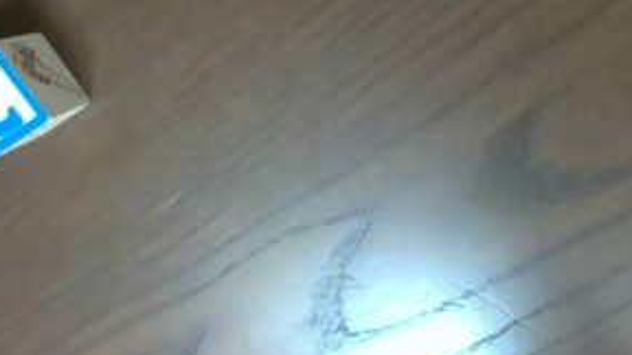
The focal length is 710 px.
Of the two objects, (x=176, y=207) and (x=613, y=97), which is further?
(x=176, y=207)

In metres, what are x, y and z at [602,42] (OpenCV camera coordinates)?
(0.102, -0.049, 0.242)

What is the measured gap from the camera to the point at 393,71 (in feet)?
0.843

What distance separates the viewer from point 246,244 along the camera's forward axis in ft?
0.938

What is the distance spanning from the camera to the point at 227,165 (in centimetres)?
27.7

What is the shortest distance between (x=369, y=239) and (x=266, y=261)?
4.1 cm

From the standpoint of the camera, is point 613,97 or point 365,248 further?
point 365,248

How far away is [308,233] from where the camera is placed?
0.921 feet

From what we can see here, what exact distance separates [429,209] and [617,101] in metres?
0.081

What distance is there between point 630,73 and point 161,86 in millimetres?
170

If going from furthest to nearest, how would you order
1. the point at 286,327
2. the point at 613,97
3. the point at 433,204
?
the point at 286,327 > the point at 433,204 > the point at 613,97

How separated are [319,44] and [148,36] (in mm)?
60

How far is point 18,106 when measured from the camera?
25.0 centimetres

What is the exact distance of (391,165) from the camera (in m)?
0.267

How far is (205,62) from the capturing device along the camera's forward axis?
267 millimetres

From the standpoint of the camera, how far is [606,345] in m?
0.276

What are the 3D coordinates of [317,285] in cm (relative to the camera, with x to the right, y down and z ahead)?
(0.2, 4.3, 28.7)

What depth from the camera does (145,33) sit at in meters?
0.267

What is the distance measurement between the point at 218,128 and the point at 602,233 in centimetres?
15.1

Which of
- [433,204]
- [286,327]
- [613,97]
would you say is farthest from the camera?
[286,327]

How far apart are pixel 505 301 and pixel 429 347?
3.7cm

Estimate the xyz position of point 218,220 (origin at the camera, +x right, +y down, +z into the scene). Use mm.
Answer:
(-36, 16, 285)

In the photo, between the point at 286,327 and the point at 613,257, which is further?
the point at 286,327
